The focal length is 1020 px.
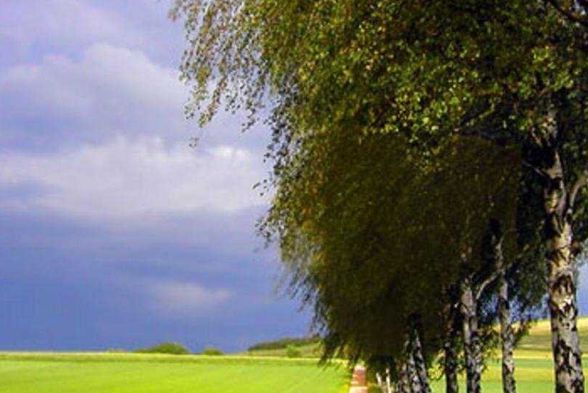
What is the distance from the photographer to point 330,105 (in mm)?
17533

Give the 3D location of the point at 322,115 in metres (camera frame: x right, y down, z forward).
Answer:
(0.51, -1.44, 18.13)

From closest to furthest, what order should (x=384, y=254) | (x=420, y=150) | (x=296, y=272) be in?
(x=420, y=150)
(x=384, y=254)
(x=296, y=272)

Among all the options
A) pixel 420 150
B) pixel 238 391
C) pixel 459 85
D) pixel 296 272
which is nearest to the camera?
pixel 459 85

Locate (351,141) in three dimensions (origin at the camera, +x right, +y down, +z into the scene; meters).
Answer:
(1.15, -1.11, 20.56)

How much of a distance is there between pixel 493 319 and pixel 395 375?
17.8 m

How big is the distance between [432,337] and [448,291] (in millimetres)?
7320

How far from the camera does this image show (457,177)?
2360cm

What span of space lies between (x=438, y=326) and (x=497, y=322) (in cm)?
600

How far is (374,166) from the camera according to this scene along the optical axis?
20.7 m

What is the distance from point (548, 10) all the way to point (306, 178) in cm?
697

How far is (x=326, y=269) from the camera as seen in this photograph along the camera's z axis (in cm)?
3022

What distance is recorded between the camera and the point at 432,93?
16.1 m

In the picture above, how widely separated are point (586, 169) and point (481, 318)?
18.9m

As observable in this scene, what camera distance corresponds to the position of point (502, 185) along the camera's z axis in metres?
24.8

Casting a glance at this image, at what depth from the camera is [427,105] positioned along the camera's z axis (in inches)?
659

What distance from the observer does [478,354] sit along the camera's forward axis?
35599 millimetres

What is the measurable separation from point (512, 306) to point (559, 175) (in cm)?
2008

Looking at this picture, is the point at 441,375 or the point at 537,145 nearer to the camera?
the point at 537,145

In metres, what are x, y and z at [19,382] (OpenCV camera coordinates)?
(-19.46, 13.14, 72.24)

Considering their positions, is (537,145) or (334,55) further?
(537,145)

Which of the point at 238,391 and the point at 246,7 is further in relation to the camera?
the point at 238,391

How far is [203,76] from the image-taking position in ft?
73.7
